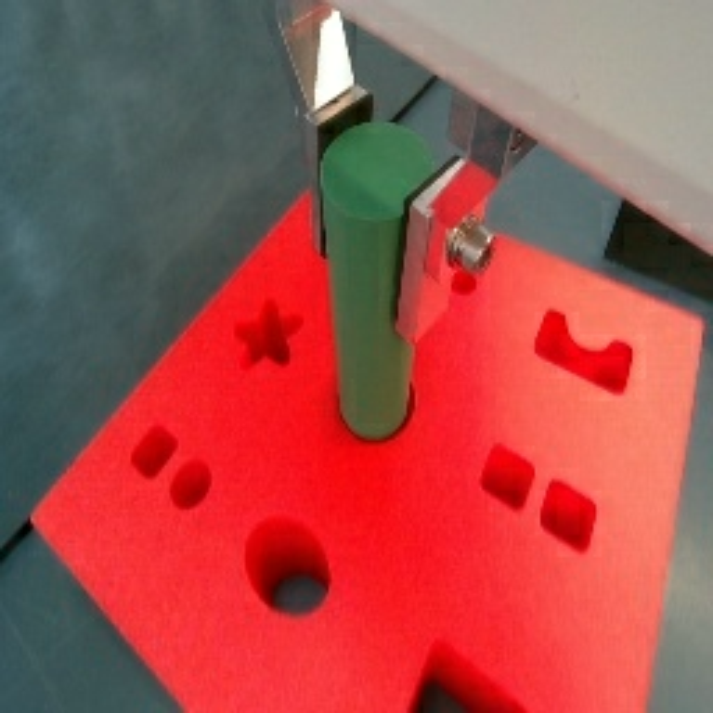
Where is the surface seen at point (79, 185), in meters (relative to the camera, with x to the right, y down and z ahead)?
(-0.166, -0.081, 0.266)

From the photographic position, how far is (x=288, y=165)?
0.35 meters

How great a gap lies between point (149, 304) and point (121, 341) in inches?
0.97

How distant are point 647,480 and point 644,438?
0.01 meters

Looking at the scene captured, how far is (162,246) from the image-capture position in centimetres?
29.2

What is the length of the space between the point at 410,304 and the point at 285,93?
0.908 feet

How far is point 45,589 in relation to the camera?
0.23 meters

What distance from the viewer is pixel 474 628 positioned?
0.506 ft

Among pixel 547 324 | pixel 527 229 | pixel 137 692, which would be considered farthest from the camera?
pixel 527 229

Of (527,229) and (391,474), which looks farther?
(527,229)

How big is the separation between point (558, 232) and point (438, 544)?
0.782 ft

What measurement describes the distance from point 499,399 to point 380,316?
0.286 feet

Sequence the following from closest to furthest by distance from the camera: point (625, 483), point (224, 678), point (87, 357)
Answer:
1. point (224, 678)
2. point (625, 483)
3. point (87, 357)

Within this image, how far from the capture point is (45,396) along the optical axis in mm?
249

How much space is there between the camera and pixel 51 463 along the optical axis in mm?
248

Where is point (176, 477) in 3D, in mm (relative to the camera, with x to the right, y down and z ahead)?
(-77, 40, 195)

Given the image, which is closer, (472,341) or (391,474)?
(391,474)

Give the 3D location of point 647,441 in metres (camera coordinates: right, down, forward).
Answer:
(0.127, 0.026, 0.184)

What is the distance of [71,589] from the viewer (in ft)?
0.74

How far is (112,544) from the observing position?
0.594 feet

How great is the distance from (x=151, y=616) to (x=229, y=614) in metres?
0.03

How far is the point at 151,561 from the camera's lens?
17.6 cm

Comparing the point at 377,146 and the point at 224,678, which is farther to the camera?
the point at 224,678
